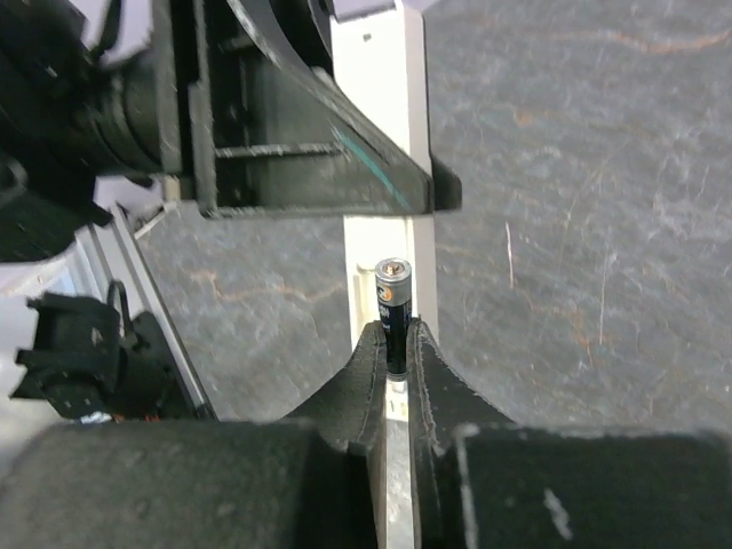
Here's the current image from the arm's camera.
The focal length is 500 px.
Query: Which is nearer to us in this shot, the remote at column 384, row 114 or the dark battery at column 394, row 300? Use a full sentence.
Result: The remote at column 384, row 114 and the dark battery at column 394, row 300 differ in depth, and the closer of them is the dark battery.
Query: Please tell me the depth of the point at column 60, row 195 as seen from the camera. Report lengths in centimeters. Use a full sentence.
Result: Looking through the camera, the point at column 60, row 195 is about 25.8 centimeters away.
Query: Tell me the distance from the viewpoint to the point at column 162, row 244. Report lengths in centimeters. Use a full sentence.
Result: The camera is separated from the point at column 162, row 244 by 63.5 centimeters.
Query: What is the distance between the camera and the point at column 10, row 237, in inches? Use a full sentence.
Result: From the viewpoint of this photo, the point at column 10, row 237 is 10.5 inches away.
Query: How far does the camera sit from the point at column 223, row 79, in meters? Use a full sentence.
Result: The point at column 223, row 79 is at a depth of 0.185 meters.
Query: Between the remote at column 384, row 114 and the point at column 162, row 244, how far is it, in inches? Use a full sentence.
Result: The segment joining the point at column 162, row 244 and the remote at column 384, row 114 has a length of 20.8 inches.
